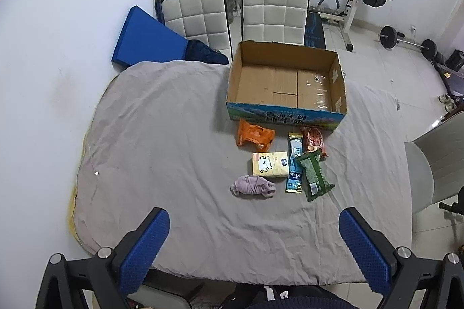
Along the camera's viewing axis, the lilac cloth at 245,184 is 47.5 cm out.
Of the cardboard box and the yellow tissue pack, the more remote from the camera is the cardboard box.
The longest side of the yellow tissue pack is approximately 8.7 cm.
In the real scene, the lilac cloth at 245,184 and the grey cloth at 160,140 are separated by 28.5 cm, point to point.
From the image, the width of the yellow tissue pack is estimated at 5.9 cm.
The camera is separated from the grey cloth at 160,140 by 55.6 cm.
